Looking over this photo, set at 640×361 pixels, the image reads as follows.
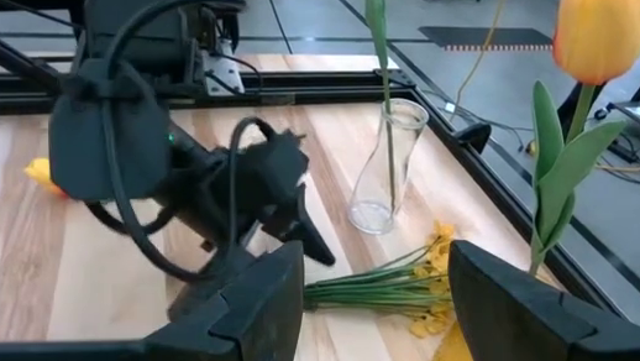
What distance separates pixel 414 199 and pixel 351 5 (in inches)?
152.20

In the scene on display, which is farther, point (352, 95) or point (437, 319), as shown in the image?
point (352, 95)

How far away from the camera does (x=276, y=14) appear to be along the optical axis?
11.222 ft

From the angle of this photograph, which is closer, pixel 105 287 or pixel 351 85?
pixel 105 287

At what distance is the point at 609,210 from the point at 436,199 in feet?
6.761

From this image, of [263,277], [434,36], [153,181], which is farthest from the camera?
[434,36]

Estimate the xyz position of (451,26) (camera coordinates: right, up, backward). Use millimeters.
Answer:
(1299, 1510, -3882)

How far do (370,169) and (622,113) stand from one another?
10.398ft

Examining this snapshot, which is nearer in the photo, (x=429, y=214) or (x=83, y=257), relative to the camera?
(x=83, y=257)

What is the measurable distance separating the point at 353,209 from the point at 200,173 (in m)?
0.214

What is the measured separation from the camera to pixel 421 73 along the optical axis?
296.3 centimetres

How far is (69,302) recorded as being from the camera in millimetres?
344

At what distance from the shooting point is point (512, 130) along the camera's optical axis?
8.233ft

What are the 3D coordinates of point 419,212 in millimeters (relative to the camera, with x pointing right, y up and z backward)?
(123, -39, -486)

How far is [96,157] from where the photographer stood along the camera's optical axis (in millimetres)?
213

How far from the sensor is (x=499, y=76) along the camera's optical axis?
3.140 meters

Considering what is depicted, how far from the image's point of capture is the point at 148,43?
11.05 inches

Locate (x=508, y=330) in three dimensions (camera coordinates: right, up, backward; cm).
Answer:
(3.6, -2.8, -7.3)

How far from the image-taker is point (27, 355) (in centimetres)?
3.6

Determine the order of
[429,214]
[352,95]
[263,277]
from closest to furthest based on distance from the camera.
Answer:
[263,277]
[429,214]
[352,95]

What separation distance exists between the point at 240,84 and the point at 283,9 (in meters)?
3.283

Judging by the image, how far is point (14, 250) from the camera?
377 millimetres

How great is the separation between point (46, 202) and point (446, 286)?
1.357 feet
